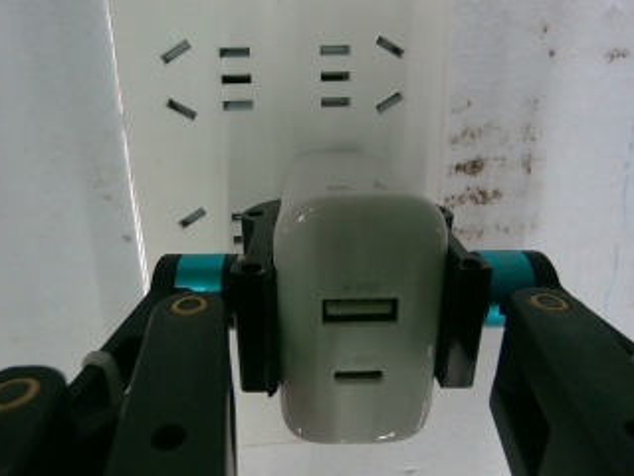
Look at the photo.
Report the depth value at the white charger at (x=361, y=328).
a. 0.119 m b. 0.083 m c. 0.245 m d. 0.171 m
b.
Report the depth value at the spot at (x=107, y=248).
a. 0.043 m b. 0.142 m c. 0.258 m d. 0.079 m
b.
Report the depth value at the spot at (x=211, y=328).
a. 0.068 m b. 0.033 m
a.
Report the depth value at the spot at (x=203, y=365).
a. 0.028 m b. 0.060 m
b.
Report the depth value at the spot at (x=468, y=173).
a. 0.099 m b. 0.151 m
b.
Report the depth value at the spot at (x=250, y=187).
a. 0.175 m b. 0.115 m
b.
